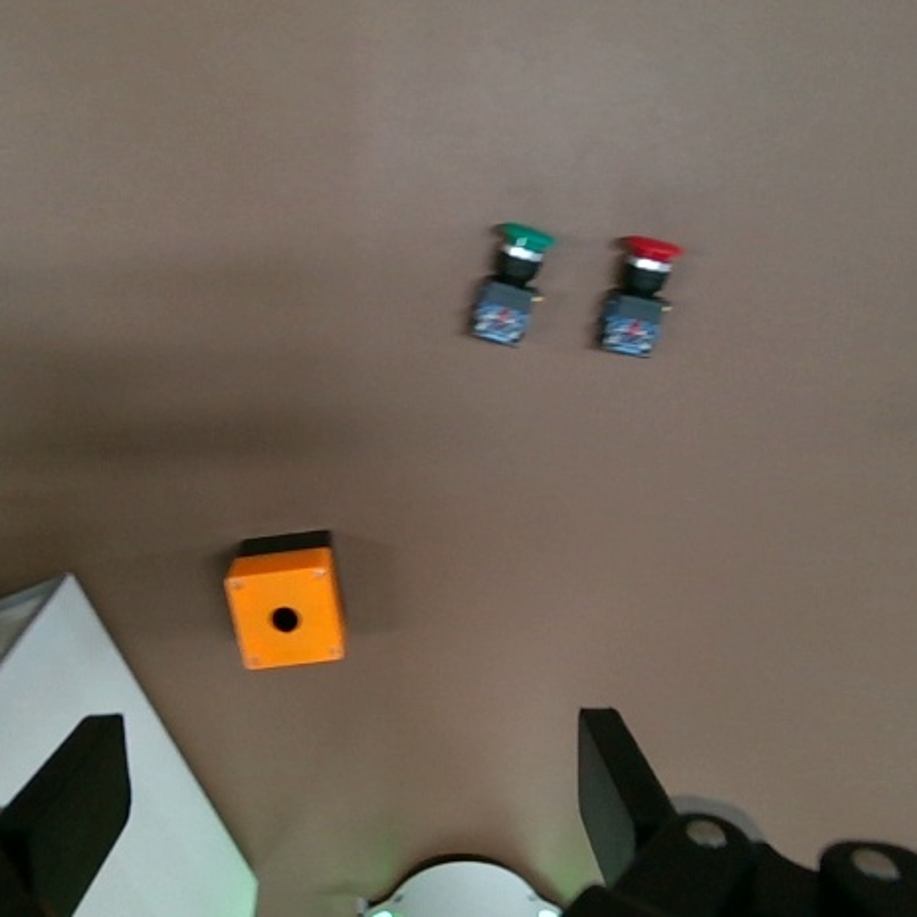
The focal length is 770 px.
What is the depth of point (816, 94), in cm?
50.5
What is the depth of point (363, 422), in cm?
57.8
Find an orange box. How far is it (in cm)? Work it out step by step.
Position in the image: (286, 605)
Edges: (274, 535), (293, 666)
Size in the image = √((293 − 274)² + (666 − 535)²) = 132 px
Real size ≈ 10.2 cm
Distance from the camera = focal length × real size ÷ size in the image = 770 × 10.2 ÷ 132 = 59.5 cm
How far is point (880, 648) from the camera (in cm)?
64.7
